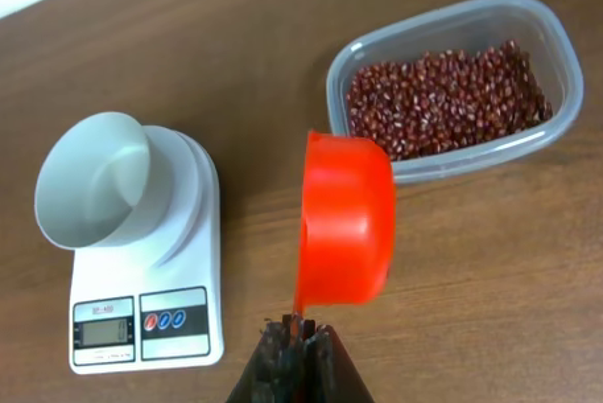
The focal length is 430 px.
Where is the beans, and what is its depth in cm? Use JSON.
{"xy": [444, 83], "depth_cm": 31.8}
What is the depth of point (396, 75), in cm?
32.7
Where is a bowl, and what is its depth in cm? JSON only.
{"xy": [100, 189], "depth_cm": 40.1}
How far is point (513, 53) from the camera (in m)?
0.32
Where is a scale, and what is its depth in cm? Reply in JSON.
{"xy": [140, 315], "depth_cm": 37.2}
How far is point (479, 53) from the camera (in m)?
0.33
